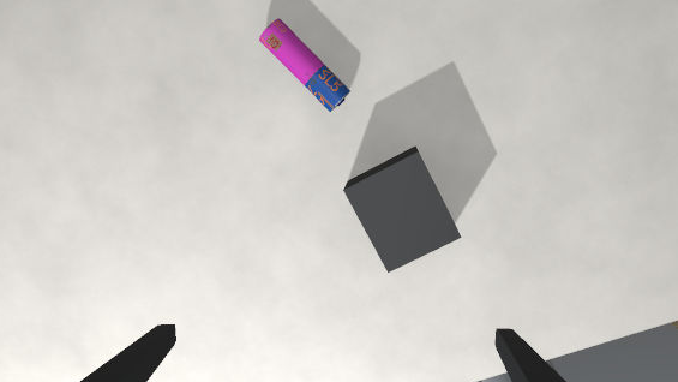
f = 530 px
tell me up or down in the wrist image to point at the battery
up
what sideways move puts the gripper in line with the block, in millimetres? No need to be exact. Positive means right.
+32
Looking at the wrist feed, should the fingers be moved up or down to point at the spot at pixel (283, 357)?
down
